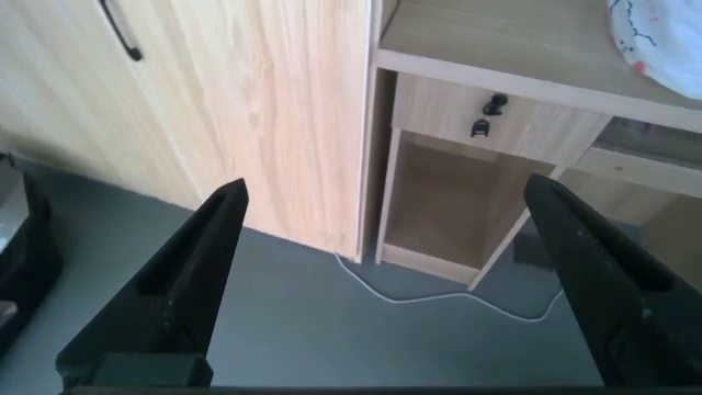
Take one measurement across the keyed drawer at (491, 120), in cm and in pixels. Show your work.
Real span ≈ 27.5 cm
Endpoints: (395, 100), (591, 141)
Span in pixels = √((591 − 395)² + (141 − 100)²) = 200 px
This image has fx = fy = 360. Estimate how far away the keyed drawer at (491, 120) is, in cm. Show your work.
Depth = focal length × real span ÷ span in pixels = 360 × 27.5 ÷ 200 = 49.5 cm
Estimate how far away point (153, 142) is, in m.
0.777
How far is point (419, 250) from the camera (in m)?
0.925
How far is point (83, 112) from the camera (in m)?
0.775
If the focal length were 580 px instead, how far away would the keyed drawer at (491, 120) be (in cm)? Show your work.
Depth = focal length × real span ÷ span in pixels = 580 × 27.5 ÷ 200 = 79.8 cm
